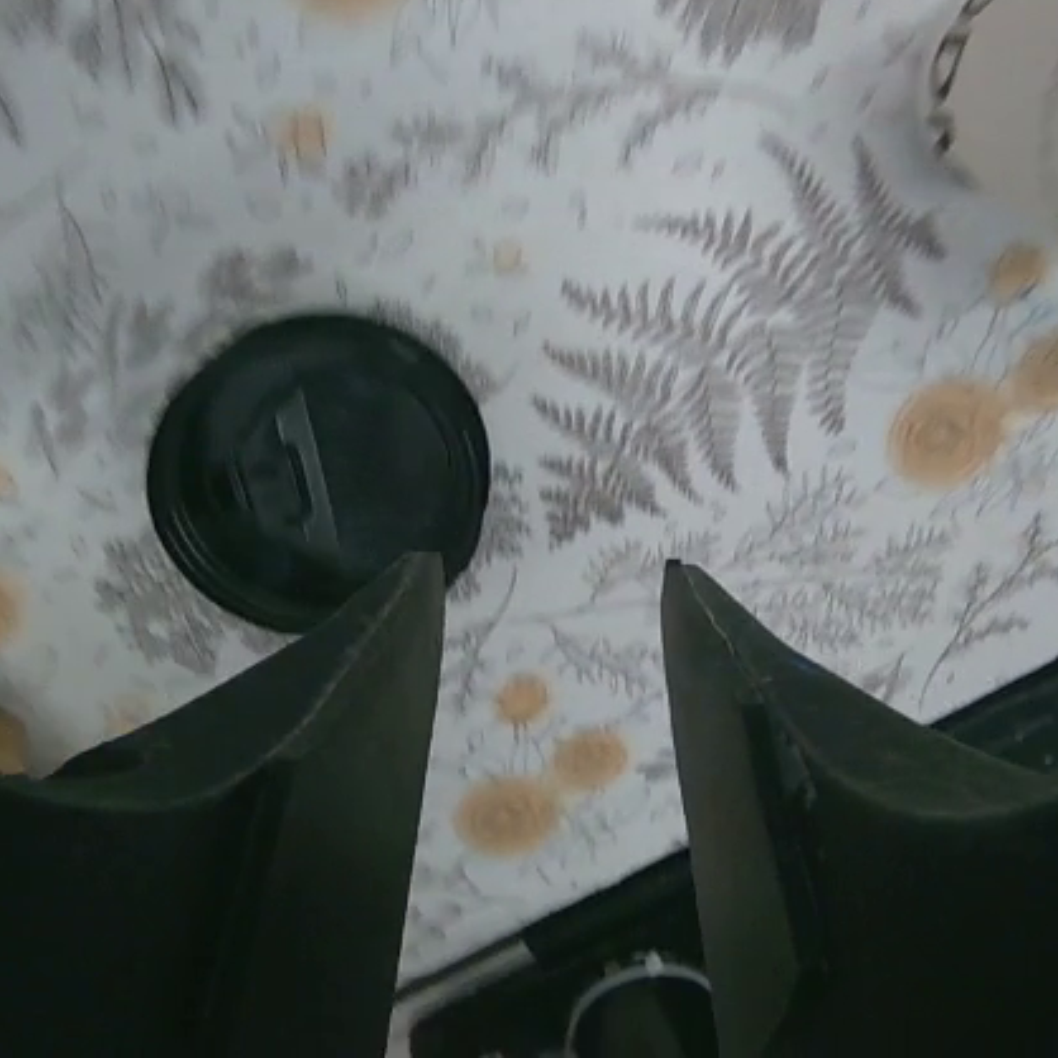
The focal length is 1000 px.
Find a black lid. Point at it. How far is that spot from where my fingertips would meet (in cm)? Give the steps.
Where the fingertips would meet: at (550, 579), depth ≈ 14.9 cm
Black lid: at (322, 451), depth ≈ 28.4 cm
Forward = object depth - fingertip depth = 28.4 - 14.9 = 13.5 cm
Right of the fingertips ≈ -6.6 cm
Down from the fingertips ≈ -2.0 cm
Distance = sqrt(forward^2 + right^2 + down^2) = sqrt(13.5^2 + (-6.6)^2 + (-2.0)^2) = 15.2 cm
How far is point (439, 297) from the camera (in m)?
0.297
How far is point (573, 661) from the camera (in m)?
0.356
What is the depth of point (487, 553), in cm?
33.4
